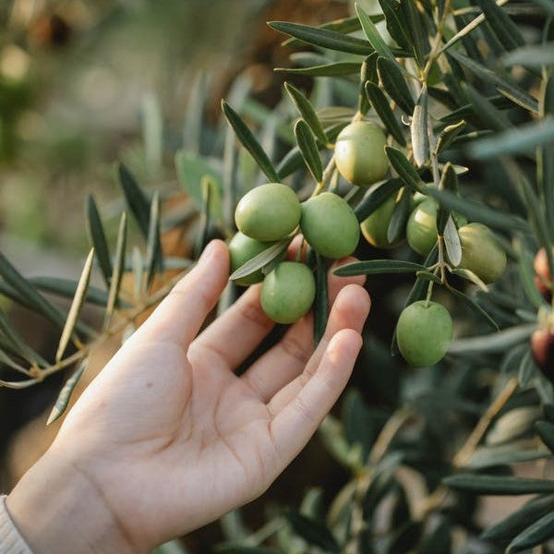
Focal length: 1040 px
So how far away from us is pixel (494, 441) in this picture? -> 21.3 in
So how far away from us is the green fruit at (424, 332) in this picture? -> 14.6 in
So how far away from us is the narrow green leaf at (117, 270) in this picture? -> 17.3 in
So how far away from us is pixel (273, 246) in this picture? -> 15.6 in
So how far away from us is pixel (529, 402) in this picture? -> 21.0 in
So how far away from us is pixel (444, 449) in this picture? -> 23.0 in
